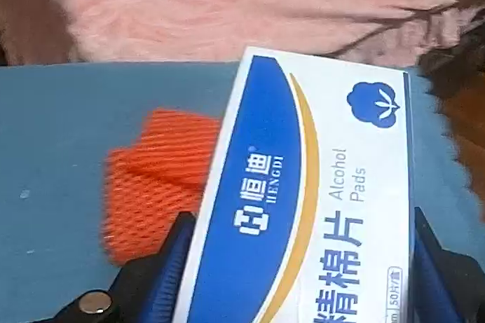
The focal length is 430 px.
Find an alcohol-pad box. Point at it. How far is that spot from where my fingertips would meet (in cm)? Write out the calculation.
Where the fingertips would meet: pixel (297, 218), depth ≈ 13.1 cm
Alcohol-pad box: pixel (292, 310), depth ≈ 8.7 cm
Forward = object depth − fingertip depth = 8.7 − 13.1 = -4.4 cm
Right of the fingertips ≈ -0.1 cm
Down from the fingertips ≈ 1.0 cm
Distance = √(forward² + right² + down²) = √((-4.4)² + (-0.1)² + 1.0²) = 4.5 cm
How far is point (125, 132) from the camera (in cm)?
37.3
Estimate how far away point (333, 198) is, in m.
0.11
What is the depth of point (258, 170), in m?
0.11
